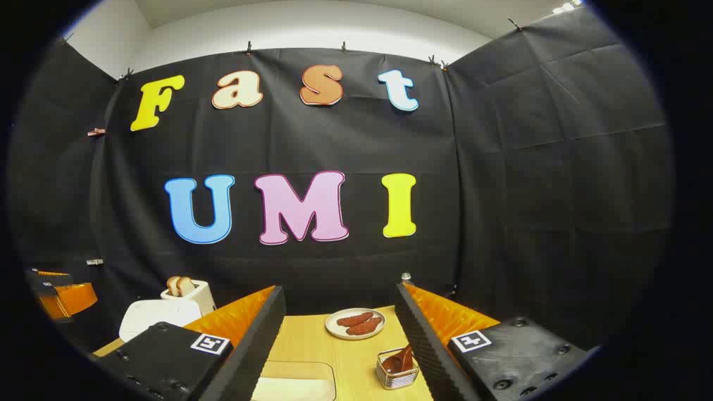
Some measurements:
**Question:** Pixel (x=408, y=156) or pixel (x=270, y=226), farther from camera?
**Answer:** Pixel (x=408, y=156).

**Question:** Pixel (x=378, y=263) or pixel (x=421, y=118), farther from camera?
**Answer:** Pixel (x=421, y=118).

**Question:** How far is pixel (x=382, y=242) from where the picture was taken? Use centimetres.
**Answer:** 95.5 cm.

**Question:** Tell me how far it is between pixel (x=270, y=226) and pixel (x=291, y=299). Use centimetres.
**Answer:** 35.8 cm.

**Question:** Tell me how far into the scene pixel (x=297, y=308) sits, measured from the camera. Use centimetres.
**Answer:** 83.4 cm.

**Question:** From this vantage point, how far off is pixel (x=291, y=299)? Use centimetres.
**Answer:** 83.1 cm.

